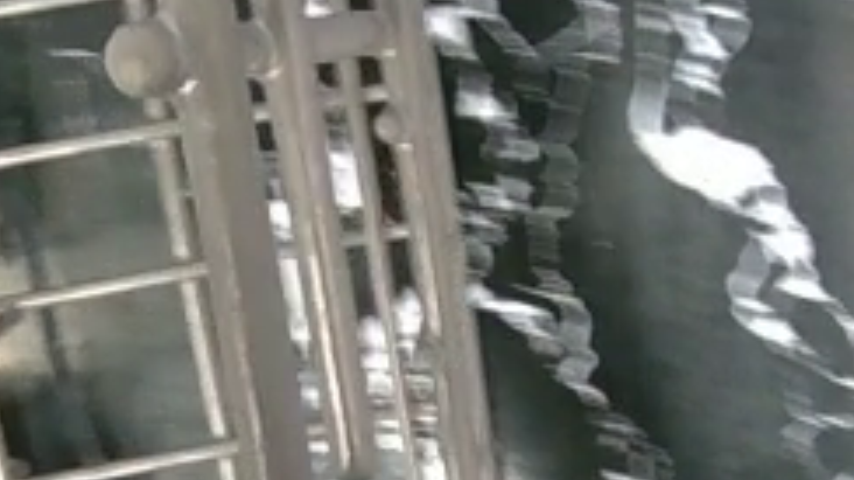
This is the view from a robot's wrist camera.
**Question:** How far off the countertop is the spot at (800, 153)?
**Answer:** roughly 0.0 cm

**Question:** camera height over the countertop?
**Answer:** roughly 32.7 cm

